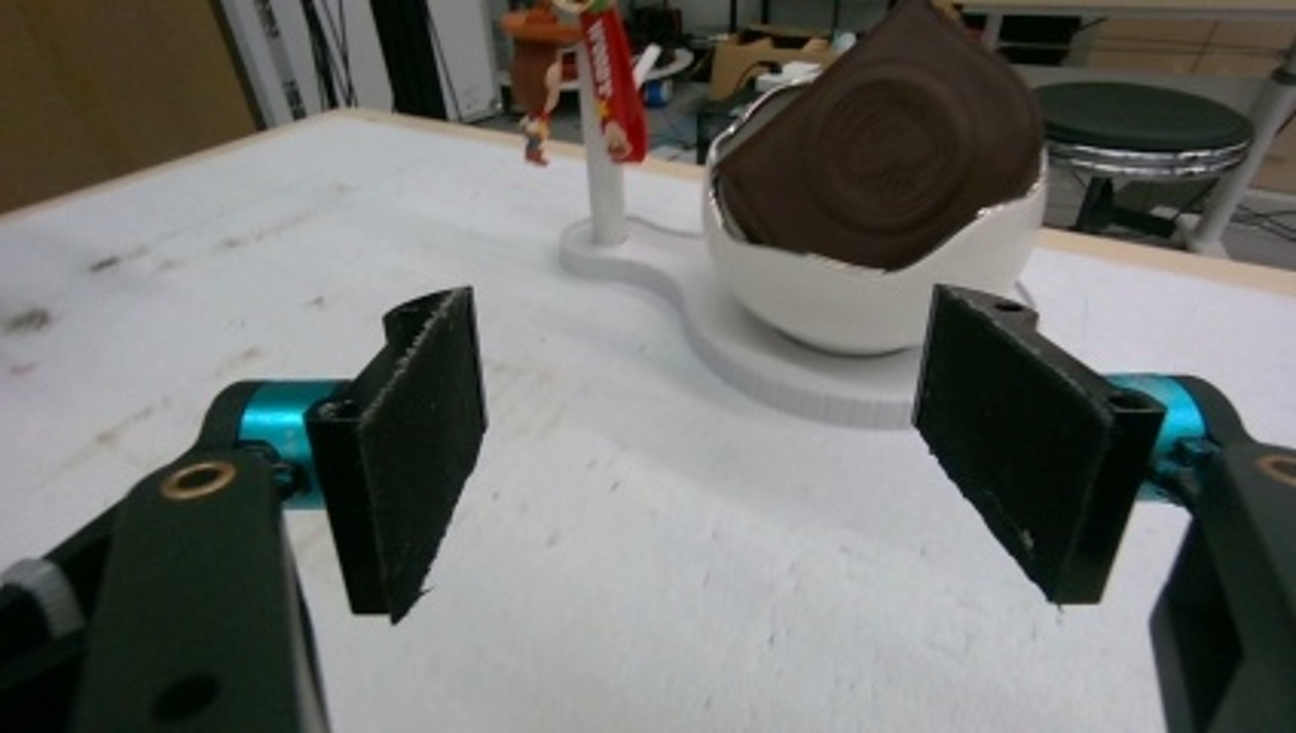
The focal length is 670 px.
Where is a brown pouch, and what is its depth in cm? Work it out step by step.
Position in the image: (903, 145)
Edge pixels: (790, 249), (1004, 62)
Apparent size = sqrt((1004 - 790)^2 + (249 - 62)^2) = 284 px
True size ≈ 10.0 cm
Depth = focal length * true size / apparent size = 670 * 10.0 / 284 = 23.6 cm
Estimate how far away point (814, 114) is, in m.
0.25
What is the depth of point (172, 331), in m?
0.35
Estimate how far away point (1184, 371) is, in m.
0.29
